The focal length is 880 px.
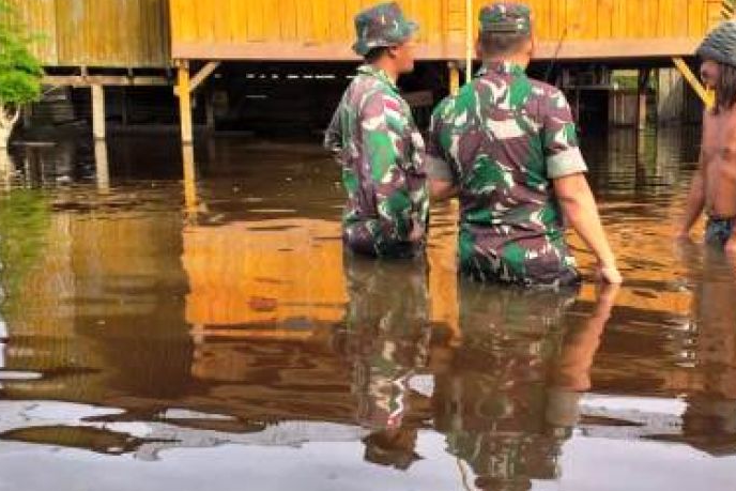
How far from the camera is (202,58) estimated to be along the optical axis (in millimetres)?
13111

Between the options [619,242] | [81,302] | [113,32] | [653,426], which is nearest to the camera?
[653,426]

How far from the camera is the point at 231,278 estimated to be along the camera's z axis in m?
5.27

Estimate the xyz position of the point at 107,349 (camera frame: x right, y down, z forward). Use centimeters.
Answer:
(-109, 44, 392)

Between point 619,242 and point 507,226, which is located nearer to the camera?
point 507,226

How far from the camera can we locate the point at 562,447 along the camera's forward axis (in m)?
2.63

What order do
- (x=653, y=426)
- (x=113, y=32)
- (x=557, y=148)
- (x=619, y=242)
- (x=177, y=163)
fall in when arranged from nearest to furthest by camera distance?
1. (x=653, y=426)
2. (x=557, y=148)
3. (x=619, y=242)
4. (x=177, y=163)
5. (x=113, y=32)

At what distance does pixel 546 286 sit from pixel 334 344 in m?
1.02

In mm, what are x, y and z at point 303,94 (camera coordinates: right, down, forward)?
(-1357, -3193, 18796)

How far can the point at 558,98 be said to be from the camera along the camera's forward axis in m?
3.49

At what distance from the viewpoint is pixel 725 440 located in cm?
265

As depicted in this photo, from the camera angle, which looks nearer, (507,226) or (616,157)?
(507,226)

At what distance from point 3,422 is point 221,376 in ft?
2.44

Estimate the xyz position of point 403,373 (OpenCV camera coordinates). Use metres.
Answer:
(0.14, 0.48, 3.34)

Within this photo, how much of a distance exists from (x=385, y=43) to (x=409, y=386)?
70.8 inches

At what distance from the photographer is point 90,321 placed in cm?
440

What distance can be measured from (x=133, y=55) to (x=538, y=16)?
7116mm

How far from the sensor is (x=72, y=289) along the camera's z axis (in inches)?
201

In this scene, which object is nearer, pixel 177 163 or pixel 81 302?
pixel 81 302

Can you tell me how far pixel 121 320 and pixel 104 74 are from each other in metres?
12.6

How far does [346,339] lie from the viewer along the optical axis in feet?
12.6

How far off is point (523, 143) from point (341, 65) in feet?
41.1

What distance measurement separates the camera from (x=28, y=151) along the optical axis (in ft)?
49.9
